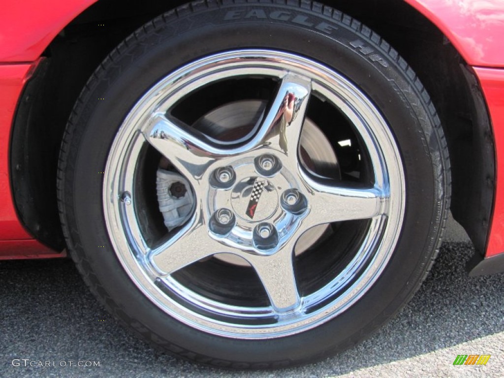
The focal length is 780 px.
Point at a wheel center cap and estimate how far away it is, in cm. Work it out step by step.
Pixel: (254, 199)
Edge pixels: (231, 199), (277, 199)
Span in pixels = 277 - 231 = 46 px
Physical span ≈ 7.4 cm
Distance from the camera = focal length * physical span / span in pixels = 780 * 7.4 / 46 = 125.5 cm
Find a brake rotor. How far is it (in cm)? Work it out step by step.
Pixel: (309, 152)
Edge pixels: (227, 104), (329, 231)
Span in pixels = sqrt((329 - 227)^2 + (231 - 104)^2) = 163 px
Physical span ≈ 27.6 cm
Distance from the camera = focal length * physical span / span in pixels = 780 * 27.6 / 163 = 132.1 cm
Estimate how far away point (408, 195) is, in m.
1.20
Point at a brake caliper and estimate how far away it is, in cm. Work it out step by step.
Pixel: (173, 198)
Edge pixels: (168, 171), (179, 225)
Span in pixels = sqrt((179 - 168)^2 + (225 - 171)^2) = 55 px
Physical span ≈ 9.4 cm
Distance from the camera = focal length * physical span / span in pixels = 780 * 9.4 / 55 = 133.3 cm
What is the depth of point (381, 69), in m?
1.16
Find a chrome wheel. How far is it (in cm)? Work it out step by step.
Pixel: (254, 198)
Edge pixels: (105, 188), (402, 208)
Span in pixels = sqrt((402 - 105)^2 + (208 - 188)^2) = 298 px
Physical span ≈ 47.0 cm
Distance from the camera = focal length * physical span / span in pixels = 780 * 47.0 / 298 = 123.0 cm
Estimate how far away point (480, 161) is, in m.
1.24
